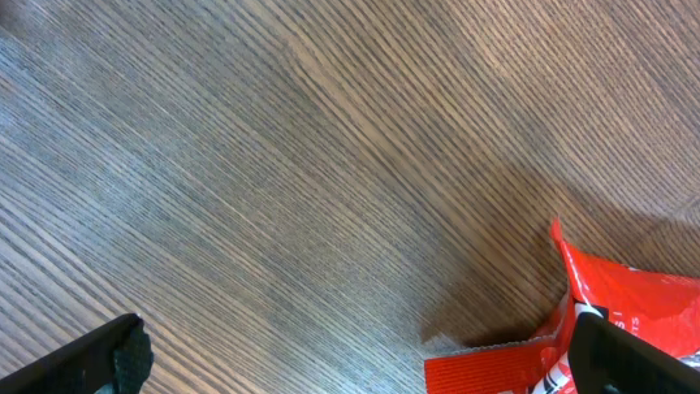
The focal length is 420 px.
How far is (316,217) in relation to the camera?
0.180m

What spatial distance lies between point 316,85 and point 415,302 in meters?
0.105

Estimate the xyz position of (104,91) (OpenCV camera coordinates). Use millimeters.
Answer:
(-95, -41, 164)

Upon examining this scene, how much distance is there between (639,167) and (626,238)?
3.3 cm

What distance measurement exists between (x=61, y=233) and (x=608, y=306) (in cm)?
22.3

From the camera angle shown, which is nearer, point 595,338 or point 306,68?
point 595,338

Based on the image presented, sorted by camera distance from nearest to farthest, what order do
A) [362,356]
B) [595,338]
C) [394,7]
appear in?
[595,338]
[394,7]
[362,356]

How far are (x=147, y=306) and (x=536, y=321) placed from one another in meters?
0.180

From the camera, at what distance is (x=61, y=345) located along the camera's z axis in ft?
0.658

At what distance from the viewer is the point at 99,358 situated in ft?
0.266

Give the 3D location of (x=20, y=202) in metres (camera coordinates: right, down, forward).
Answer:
(-0.137, 0.002, 0.178)

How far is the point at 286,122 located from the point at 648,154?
150mm

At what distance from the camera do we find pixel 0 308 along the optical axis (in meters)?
0.194

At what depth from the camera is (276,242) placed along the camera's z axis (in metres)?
0.184

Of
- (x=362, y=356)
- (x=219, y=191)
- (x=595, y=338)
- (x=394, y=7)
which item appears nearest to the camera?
(x=595, y=338)

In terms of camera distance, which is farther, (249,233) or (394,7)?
(249,233)

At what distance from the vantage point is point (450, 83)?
163 millimetres

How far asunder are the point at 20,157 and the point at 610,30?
23.9cm

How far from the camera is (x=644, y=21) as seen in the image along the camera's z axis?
0.510 ft

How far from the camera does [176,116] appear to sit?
0.167 m

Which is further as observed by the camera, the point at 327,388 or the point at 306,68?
the point at 327,388

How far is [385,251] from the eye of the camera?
0.608 feet

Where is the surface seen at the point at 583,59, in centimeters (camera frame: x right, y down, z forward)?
(9.1, -5.4, 16.0)
